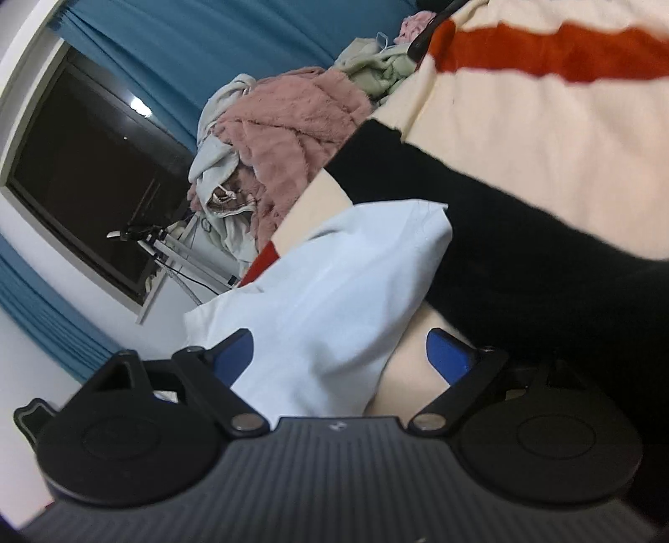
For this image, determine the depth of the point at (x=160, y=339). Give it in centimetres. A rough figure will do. 160 centimetres.
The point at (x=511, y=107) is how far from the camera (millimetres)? 188 millimetres.
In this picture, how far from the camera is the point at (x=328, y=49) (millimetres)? 1267 millimetres.
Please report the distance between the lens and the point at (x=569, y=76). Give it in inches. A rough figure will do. 6 inches.
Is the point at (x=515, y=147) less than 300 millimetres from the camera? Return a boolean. True
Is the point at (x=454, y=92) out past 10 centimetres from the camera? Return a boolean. True
